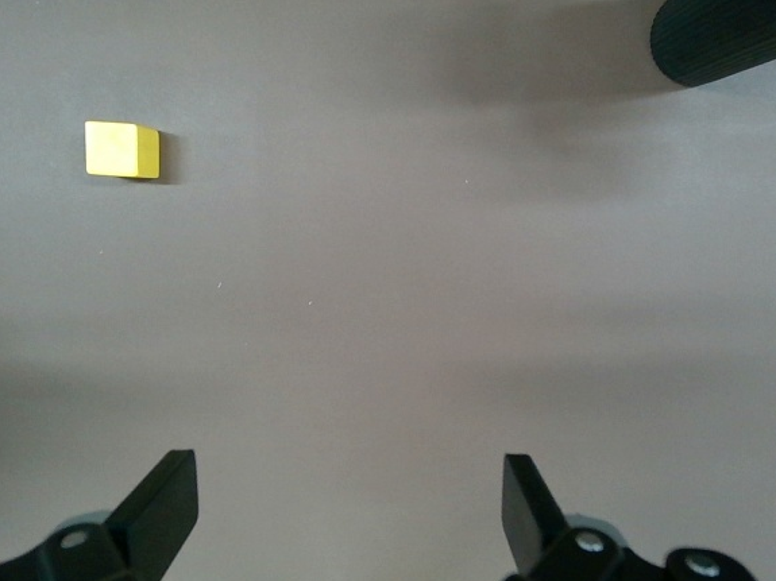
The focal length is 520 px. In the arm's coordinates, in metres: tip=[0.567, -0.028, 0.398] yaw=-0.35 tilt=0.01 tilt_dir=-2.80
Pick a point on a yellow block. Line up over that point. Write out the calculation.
Yellow block: pixel (120, 147)
Where the gripper would land: (378, 288)
Error right in the picture ≈ -0.238 m
Error up in the picture ≈ 0.143 m
Picture right, in the arm's axes = (cos(yaw), sin(yaw)) = (cos(-0.35), sin(-0.35)) = (0.939, -0.343)
Picture up, in the arm's axes = (-sin(yaw), cos(yaw)) = (0.343, 0.939)
Move = error right · picture right + error up · picture up = -0.238 · (0.939, -0.343) + 0.143 · (0.343, 0.939) = (-0.174, 0.216) m
New position = tip + move = (0.567, -0.028) + (-0.174, 0.216) = (0.393, 0.188) m
Length of the move = √((-0.174)² + 0.216²) = 0.277 m
Lined up before the move (within 0.02 m)? 0.277 ≥ 0.02, so no
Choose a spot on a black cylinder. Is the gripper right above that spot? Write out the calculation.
Black cylinder: pixel (746, 12)
Where the gripper would land: (378, 288)
Error right in the picture ≈ 0.266 m
Error up in the picture ≈ 0.217 m
Picture right, in the arm's axes = (cos(yaw), sin(yaw)) = (cos(-0.35), sin(-0.35)) = (0.939, -0.343)
Picture up, in the arm's axes = (-sin(yaw), cos(yaw)) = (0.343, 0.939)
Move = error right · picture right + error up · picture up = 0.266 · (0.939, -0.343) + 0.217 · (0.343, 0.939) = (0.324, 0.113) m
New position = tip + move = (0.567, -0.028) + (0.324, 0.113) = (0.891, 0.085) m
Length of the move = √(0.324² + 0.113²) = 0.343 m
Lined up (within 0.02 m)? 0.343 ≥ 0.02, so no
